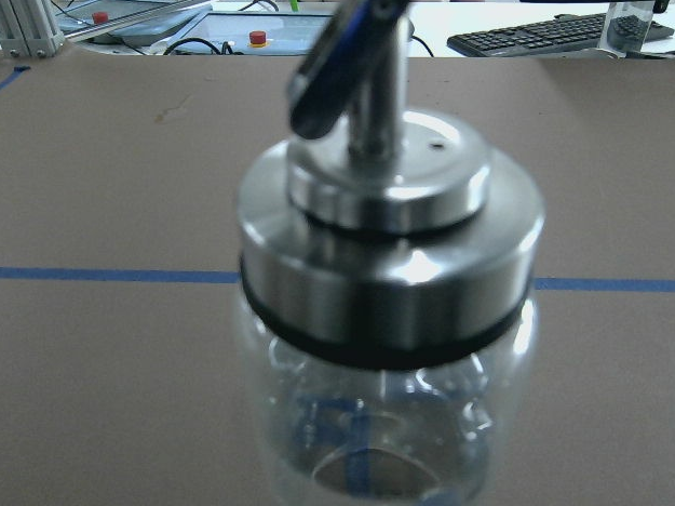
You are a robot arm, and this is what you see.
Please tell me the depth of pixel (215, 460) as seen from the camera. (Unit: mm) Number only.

220

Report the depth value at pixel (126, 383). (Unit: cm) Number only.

25.2

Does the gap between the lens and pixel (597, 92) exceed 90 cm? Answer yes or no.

No.

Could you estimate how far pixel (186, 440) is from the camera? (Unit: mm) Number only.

228

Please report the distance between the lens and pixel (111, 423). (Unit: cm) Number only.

23.5

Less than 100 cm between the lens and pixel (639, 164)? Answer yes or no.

Yes.

